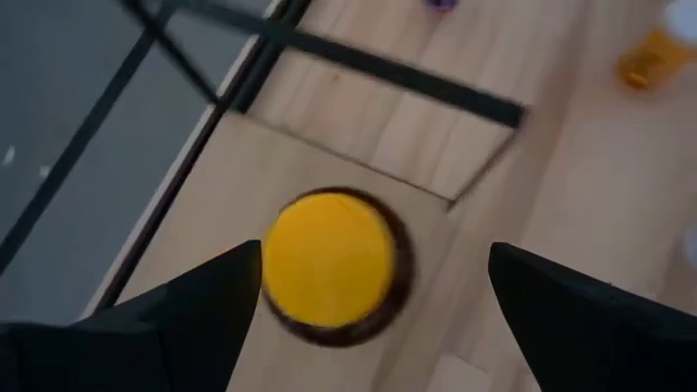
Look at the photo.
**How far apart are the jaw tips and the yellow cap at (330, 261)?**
0.021m

